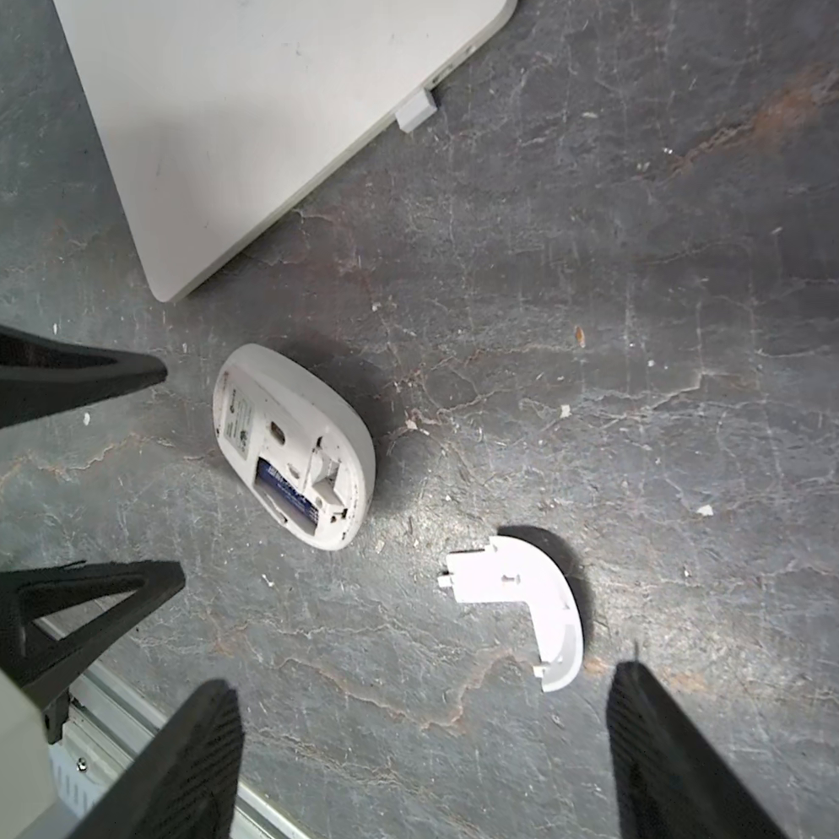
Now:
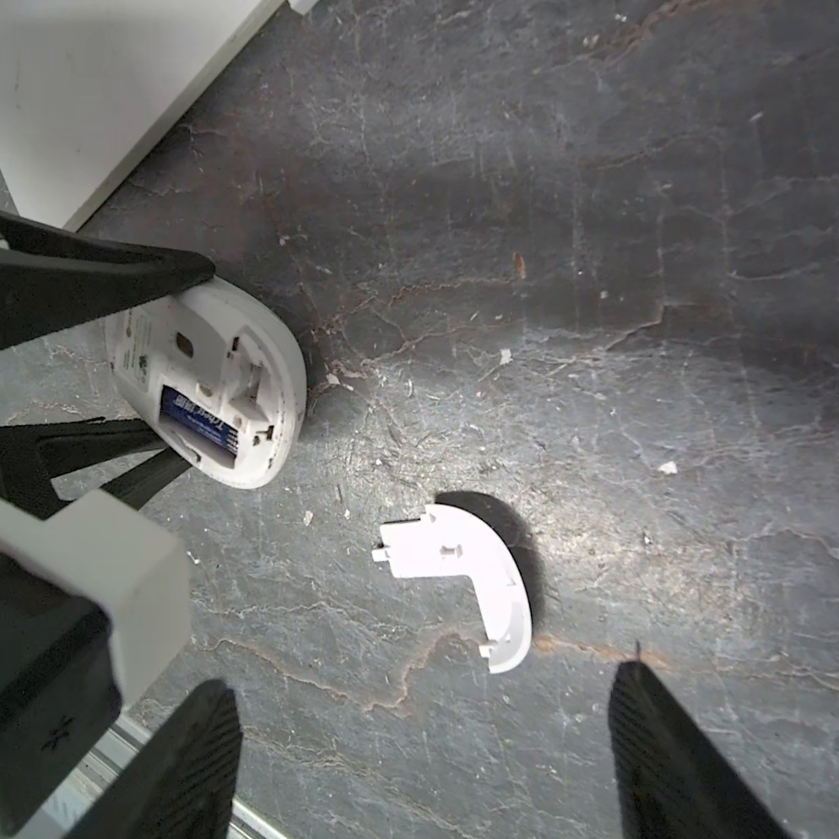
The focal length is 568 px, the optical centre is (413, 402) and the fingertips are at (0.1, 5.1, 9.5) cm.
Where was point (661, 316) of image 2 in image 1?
[699, 383]
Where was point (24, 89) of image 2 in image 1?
[164, 174]
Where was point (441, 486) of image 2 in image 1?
[503, 521]
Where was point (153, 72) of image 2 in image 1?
[280, 164]
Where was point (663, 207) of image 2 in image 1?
[701, 296]
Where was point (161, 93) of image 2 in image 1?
[283, 184]
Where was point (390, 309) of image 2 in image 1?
[466, 367]
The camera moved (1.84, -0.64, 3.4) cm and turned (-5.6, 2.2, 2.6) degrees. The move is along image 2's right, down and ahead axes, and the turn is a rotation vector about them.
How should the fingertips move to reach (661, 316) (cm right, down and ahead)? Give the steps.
In image 1: (699, 383)
Lens distortion: small
With the camera's turn undone = (699, 383) rotated by (5.6, -2.2, -2.6) degrees = (672, 316)
Parallax in x = 672 − 661 = 11 px
Pixels from centre = 672 − 413 = 259 px
Depth = (focal length × move right − pixels from centre × move ahead) ÷ parallax = (568 × 1.84 − 259 × 3.4) ÷ 11 = (1045.12 − 880.6) ÷ 11 = 164.52 ÷ 11 = 15.0 cm
Right of the camera = (x − centre x) × depth ÷ focal length = (661 − 413) × 15.0 ÷ 568 = 6.5 cm
Down from the camera = (y − centre y) × depth ÷ focal length = (316 − 402) × 15.0 ÷ 568 = -2.3 cm
Offset = (right, down, depth) − fingertips = (6.5, -2.3, 15.0) − (0.1, 5.1, 9.5) = (6.4, -7.4, 5.5) cm
Would closing now pinch that exact spot? no
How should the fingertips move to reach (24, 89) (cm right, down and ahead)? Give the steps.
In image 1: (164, 174)
Lens distortion: small
With the camera's turn undone = (164, 174) rotated by (5.6, -2.2, -2.6) degrees = (113, 115)
Parallax in x = 113 − 24 = 89 px
Pixels from centre = 113 − 413 = -300 px
Depth = (focal length × move right − pixels from centre × move ahead) ÷ parallax = (568 × 1.84 − (-300) × 3.4) ÷ 89 = (1045.12 − (-1020)) ÷ 89 = 2065.12 ÷ 89 = 23.2 cm
Right of the camera ≈ -15.9 cm
Down from the camera ≈ -11.9 cm
Offset = (right, down, depth) − fingertips = (-15.9, -11.9, 23.2) − (0.1, 5.1, 9.5) = (-16.0, -17.0, 13.7) cm
Would closing now pinch that exact spot? no
